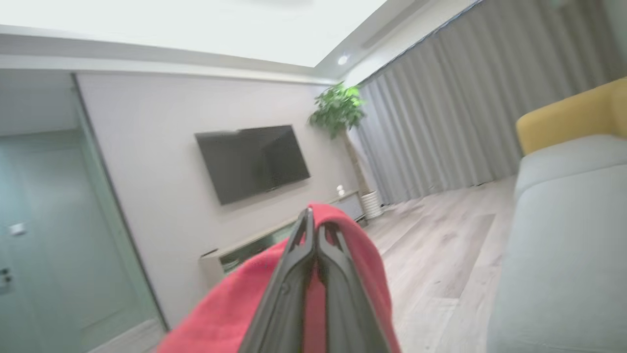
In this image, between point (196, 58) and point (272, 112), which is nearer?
point (196, 58)

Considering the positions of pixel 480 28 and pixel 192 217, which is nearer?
pixel 192 217

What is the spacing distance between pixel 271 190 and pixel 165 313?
4.792 feet

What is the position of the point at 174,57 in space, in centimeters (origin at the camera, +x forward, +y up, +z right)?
(229.0, 134.4, -135.6)

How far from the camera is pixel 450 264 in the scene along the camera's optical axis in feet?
4.722

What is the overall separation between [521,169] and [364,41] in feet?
8.839

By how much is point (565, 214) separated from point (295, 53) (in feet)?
10.141

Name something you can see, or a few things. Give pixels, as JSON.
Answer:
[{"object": "red garment", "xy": [353, 244]}]

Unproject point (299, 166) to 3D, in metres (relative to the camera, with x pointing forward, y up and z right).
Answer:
(3.004, 0.370, -0.187)

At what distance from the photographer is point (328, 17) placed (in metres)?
2.593

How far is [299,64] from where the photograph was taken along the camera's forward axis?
3216 mm

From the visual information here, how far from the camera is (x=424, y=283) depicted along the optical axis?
4.426 feet

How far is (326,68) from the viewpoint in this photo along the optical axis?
3.632 metres

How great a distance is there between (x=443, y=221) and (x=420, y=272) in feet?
3.097

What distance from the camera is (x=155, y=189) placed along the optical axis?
2003 millimetres

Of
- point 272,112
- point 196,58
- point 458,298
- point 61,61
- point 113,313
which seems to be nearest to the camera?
point 458,298

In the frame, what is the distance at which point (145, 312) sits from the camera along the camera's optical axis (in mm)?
2210

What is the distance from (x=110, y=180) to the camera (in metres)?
1.818
